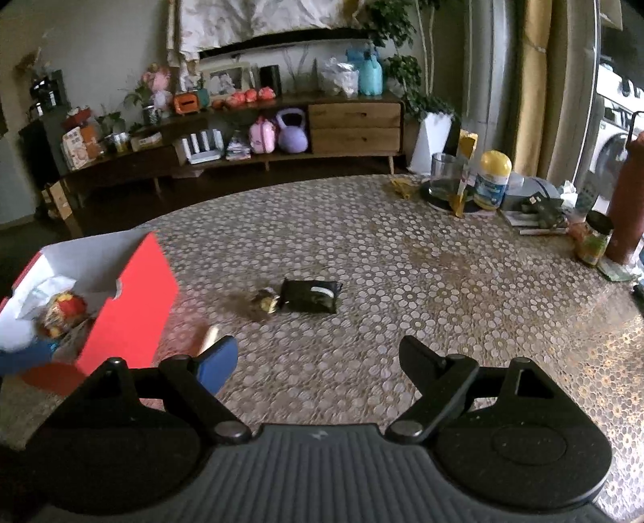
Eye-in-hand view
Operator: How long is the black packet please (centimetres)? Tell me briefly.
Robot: 7.1 cm or so.
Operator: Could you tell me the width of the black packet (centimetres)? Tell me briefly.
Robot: Close to 4.0 cm.
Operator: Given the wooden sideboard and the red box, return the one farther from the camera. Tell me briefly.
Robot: Looks like the wooden sideboard.
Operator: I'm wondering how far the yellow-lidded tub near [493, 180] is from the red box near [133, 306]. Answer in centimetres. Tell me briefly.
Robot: Estimated: 59.1 cm.
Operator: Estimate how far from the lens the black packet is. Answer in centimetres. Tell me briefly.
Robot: It's about 35.8 cm away.
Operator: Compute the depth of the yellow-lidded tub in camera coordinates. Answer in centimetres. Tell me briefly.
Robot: 46.4 cm or so.
